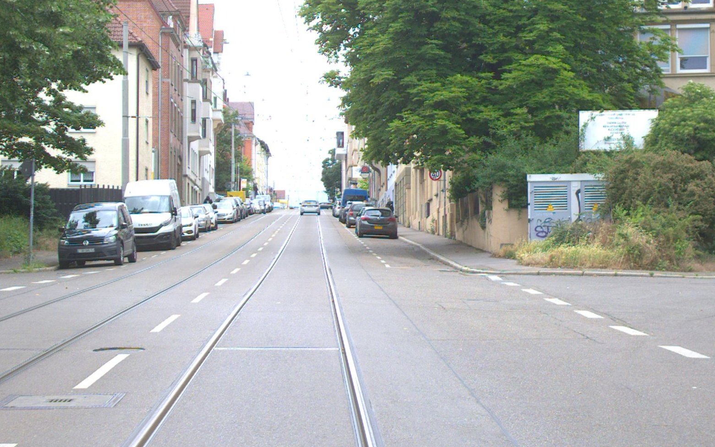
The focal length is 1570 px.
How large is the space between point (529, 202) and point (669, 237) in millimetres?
8362

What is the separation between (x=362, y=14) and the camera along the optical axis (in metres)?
55.1

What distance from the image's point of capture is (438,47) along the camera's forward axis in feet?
169

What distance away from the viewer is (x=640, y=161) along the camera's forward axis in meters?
44.5

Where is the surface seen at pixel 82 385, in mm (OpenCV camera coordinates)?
(-2341, 1373, 13333)

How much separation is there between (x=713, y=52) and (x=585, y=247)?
77.8 ft

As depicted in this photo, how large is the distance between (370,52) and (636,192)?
13424 millimetres

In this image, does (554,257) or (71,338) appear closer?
(71,338)

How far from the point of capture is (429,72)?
52192 mm

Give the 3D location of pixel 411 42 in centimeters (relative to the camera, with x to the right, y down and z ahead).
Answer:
(189, -625, 5470)

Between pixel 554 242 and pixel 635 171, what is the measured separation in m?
3.78

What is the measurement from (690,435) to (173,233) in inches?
1846

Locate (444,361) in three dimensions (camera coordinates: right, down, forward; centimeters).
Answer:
(88, 139, 1594)

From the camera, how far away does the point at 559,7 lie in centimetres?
5194

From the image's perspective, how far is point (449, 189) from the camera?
238 ft

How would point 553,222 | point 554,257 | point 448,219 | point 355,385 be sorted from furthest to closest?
1. point 448,219
2. point 553,222
3. point 554,257
4. point 355,385

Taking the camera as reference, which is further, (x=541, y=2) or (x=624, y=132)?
(x=541, y=2)

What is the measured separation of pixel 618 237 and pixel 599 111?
7.49m

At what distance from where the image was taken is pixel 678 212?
140 feet

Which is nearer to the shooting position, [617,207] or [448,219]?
[617,207]

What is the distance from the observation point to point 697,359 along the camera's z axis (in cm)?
1698

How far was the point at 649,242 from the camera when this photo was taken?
4033cm

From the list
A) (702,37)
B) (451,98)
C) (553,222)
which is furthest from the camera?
(702,37)
